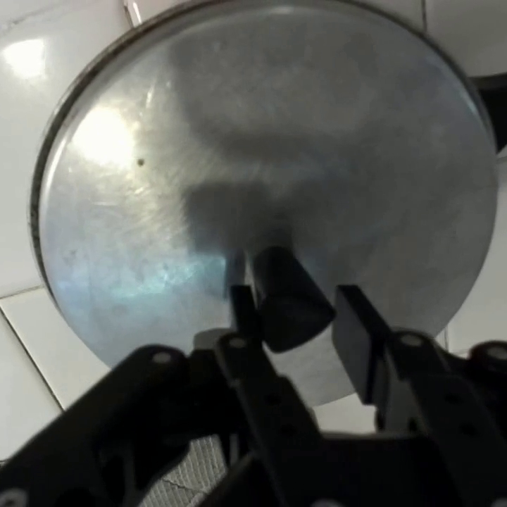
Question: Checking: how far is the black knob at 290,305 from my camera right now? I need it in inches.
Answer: 6in

